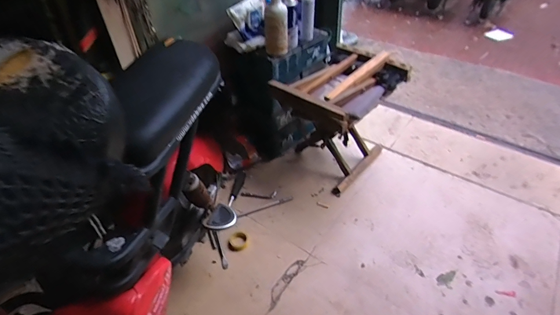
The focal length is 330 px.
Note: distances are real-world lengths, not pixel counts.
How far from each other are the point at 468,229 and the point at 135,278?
965mm

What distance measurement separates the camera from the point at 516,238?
1.00 metres

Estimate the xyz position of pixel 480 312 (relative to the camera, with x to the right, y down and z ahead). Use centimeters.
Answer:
(52.6, 40.5, 83.4)

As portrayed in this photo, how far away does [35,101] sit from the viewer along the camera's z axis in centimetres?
30.7

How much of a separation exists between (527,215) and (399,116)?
25.08 inches

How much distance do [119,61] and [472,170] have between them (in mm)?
1276

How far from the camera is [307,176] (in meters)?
1.22

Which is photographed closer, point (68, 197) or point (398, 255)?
point (68, 197)

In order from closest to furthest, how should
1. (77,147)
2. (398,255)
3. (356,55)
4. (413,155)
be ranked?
(77,147), (398,255), (356,55), (413,155)

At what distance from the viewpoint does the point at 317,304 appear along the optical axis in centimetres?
84.4

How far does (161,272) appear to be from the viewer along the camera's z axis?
23.91 inches

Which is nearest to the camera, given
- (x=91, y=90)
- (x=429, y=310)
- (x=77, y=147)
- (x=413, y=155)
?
(x=77, y=147)

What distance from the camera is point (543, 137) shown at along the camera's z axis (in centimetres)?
147.3

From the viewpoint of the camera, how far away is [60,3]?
787 millimetres

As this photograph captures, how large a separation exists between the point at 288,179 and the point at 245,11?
576mm

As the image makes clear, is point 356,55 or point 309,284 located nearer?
point 309,284

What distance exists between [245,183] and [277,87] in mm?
361

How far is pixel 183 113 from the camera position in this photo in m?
0.57

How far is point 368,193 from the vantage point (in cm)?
111.9

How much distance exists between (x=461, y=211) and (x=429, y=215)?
12.3 cm

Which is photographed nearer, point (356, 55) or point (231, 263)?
point (231, 263)

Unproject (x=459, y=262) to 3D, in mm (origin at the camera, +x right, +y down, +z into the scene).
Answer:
(525, 305, 937)

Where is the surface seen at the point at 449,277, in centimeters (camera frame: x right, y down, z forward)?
(47.8, 33.8, 90.2)
